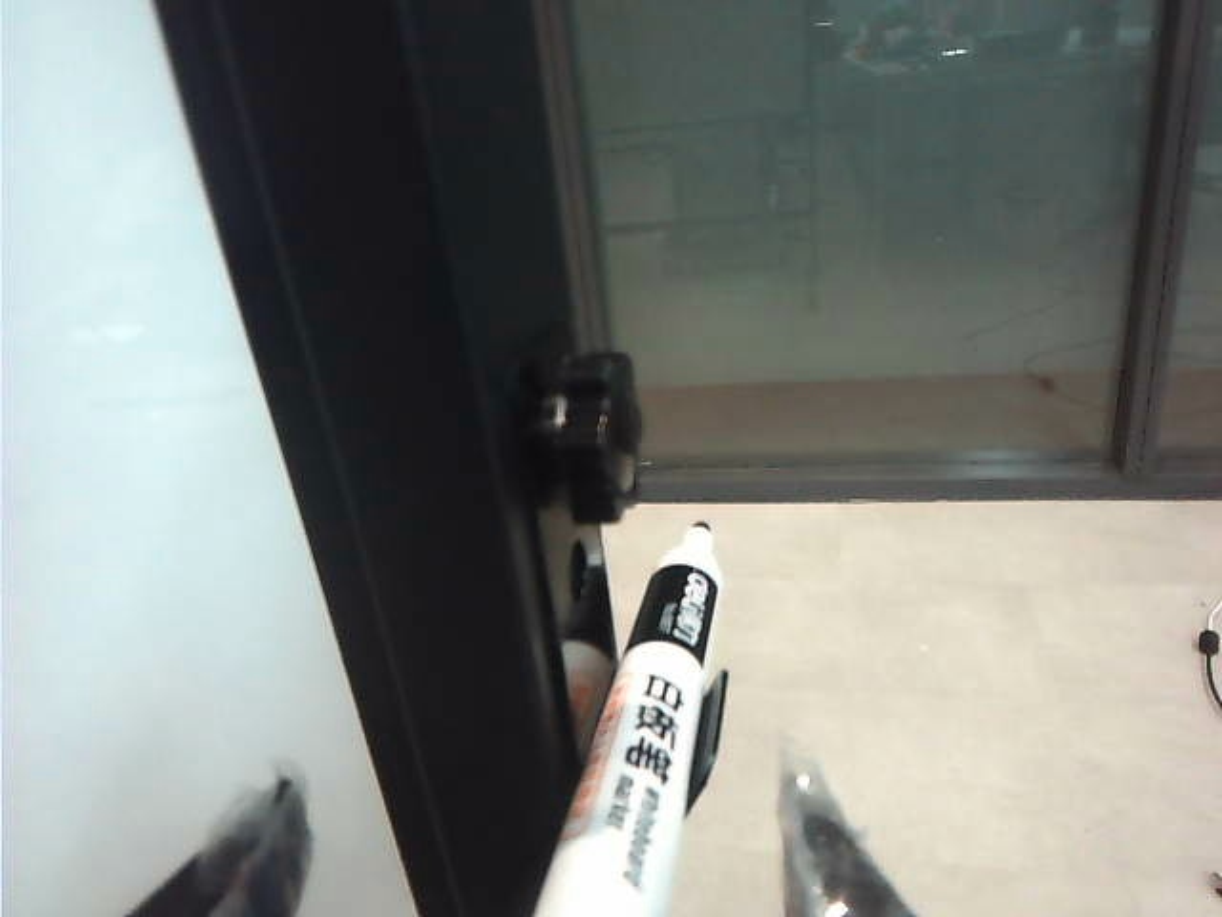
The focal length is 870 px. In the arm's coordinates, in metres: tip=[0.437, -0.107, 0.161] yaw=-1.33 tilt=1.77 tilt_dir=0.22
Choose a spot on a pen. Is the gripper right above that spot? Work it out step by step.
Pen: pixel (642, 755)
Spot straight below the gripper: (553, 885)
Error right in the image ≈ 0.010 m
Error up in the image ≈ 0.021 m
Image right, in the arm's axes = (cos(yaw), sin(yaw)) = (cos(-1.33), sin(-1.33)) = (0.238, -0.971)
Image up, in the arm's axes = (-sin(yaw), cos(yaw)) = (0.971, 0.238)
Move = error right × image right + error up × image up = 0.010 × (0.238, -0.971) + 0.021 × (0.971, 0.238) = (0.023, -0.005) m
Goal = tip + move = (0.437, -0.107) + (0.023, -0.005) = (0.460, -0.112) m
Distance to move = √(0.023² + (-0.005)²) = 0.024 m
Lined up (within 0.02 m)? 0.024 ≥ 0.02, so no
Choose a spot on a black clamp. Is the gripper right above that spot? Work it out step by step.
Black clamp: pixel (587, 430)
Spot straight below the gripper: (553, 885)
Error right in the image ≈ 0.007 m
Error up in the image ≈ 0.023 m
Image right, in the arm's axes = (cos(yaw), sin(yaw)) = (cos(-1.33), sin(-1.33)) = (0.238, -0.971)
Image up, in the arm's axes = (-sin(yaw), cos(yaw)) = (0.971, 0.238)
Move = error right × image right + error up × image up = 0.007 × (0.238, -0.971) + 0.023 × (0.971, 0.238) = (0.024, -0.001) m
Goal = tip + move = (0.437, -0.107) + (0.024, -0.001) = (0.461, -0.108) m
Distance to move = √(0.024² + (-0.001)²) = 0.024 m
Lined up (within 0.02 m)? 0.024 ≥ 0.02, so no
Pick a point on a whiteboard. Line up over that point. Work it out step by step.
Whiteboard: pixel (115, 478)
Spot straight below the gripper: (553, 885)
Error right in the image ≈ -0.064 m
Error up in the image ≈ 0.040 m
Image right, in the arm's axes = (cos(yaw), sin(yaw)) = (cos(-1.33), sin(-1.33)) = (0.238, -0.971)
Image up, in the arm's axes = (-sin(yaw), cos(yaw)) = (0.971, 0.238)
Move = error right × image right + error up × image up = -0.064 × (0.238, -0.971) + 0.040 × (0.971, 0.238) = (0.024, 0.072) m
Goal = tip + move = (0.437, -0.107) + (0.024, 0.072) = (0.461, -0.035) m
Distance to move = √(0.024² + 0.072²) = 0.076 m
Lined up to begin with (within 0.02 m)? 0.076 ≥ 0.02, so no
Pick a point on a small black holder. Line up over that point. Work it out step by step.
Small black holder: pixel (705, 736)
Spot straight below the gripper: (553, 885)
Error right in the image ≈ 0.019 m
Error up in the image ≈ 0.031 m
Image right, in the arm's axes = (cos(yaw), sin(yaw)) = (cos(-1.33), sin(-1.33)) = (0.238, -0.971)
Image up, in the arm's axes = (-sin(yaw), cos(yaw)) = (0.971, 0.238)
Move = error right × image right + error up × image up = 0.019 × (0.238, -0.971) + 0.031 × (0.971, 0.238) = (0.035, -0.011) m
Goal = tip + move = (0.437, -0.107) + (0.035, -0.011) = (0.472, -0.118) m
Distance to move = √(0.035² + (-0.011)²) = 0.037 m
Lined up to begin with (within 0.02 m)? 0.037 ≥ 0.02, so no
